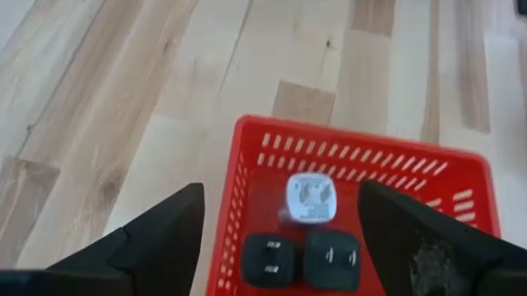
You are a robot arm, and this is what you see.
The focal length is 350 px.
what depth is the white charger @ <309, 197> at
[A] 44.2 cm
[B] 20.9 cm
[B] 20.9 cm

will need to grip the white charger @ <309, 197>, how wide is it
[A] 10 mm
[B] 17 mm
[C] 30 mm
[C] 30 mm

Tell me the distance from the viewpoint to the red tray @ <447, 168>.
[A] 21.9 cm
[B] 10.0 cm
[A] 21.9 cm

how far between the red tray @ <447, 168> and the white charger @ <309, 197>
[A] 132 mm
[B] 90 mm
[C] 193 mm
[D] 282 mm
[B] 90 mm

